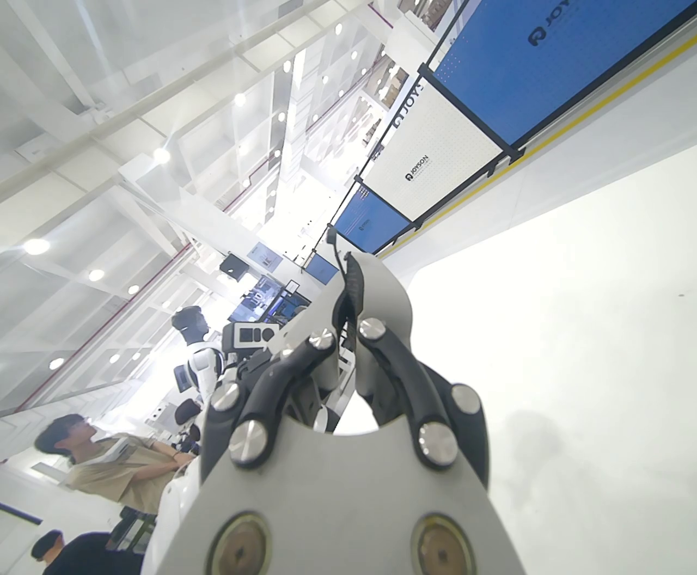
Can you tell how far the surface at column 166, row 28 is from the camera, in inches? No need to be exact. It's about 103 in away.
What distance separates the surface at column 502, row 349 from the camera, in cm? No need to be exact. 36 cm, roughly.
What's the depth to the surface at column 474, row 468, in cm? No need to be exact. Estimated at 6 cm.
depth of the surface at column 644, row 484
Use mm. 182 mm.
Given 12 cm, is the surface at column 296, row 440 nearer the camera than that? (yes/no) Yes
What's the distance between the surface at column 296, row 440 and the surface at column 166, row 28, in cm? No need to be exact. About 426 cm apart.
